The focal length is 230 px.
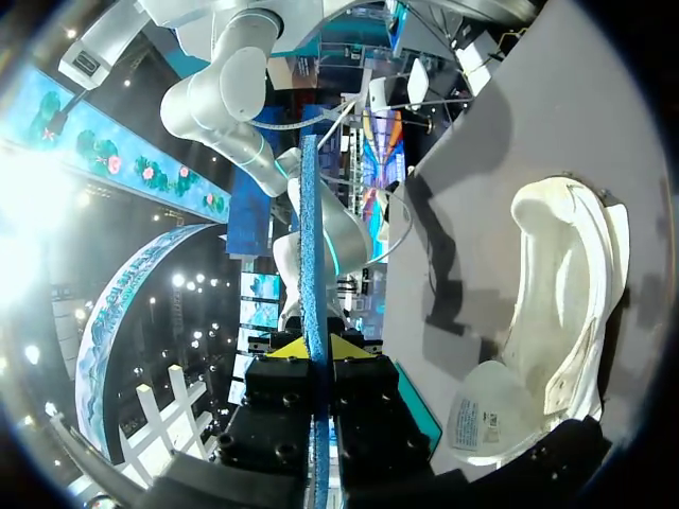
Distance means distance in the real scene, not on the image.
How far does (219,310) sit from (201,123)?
667.1cm

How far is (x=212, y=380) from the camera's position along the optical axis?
5117 mm

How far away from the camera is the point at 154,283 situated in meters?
3.558

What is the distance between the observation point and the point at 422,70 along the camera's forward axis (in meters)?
1.052

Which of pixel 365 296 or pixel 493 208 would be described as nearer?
pixel 493 208

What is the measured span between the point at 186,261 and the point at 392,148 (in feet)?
16.361

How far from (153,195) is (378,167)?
14.101 ft

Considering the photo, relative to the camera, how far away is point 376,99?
1.384 m

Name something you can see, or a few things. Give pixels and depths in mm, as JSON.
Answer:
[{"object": "insole", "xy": [310, 233], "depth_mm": 94}]

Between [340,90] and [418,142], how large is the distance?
162.50 inches

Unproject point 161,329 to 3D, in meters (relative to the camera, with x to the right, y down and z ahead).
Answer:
(-3.682, 1.636, 3.634)

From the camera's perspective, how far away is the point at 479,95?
243mm

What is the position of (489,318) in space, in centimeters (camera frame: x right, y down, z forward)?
(22.7, 9.3, 25.5)

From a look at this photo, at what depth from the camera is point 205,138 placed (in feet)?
1.153

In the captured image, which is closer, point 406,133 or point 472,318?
point 472,318

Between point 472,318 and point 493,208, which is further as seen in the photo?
point 472,318

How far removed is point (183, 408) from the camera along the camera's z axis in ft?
10.830

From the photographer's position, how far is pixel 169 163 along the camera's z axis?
368.3 centimetres
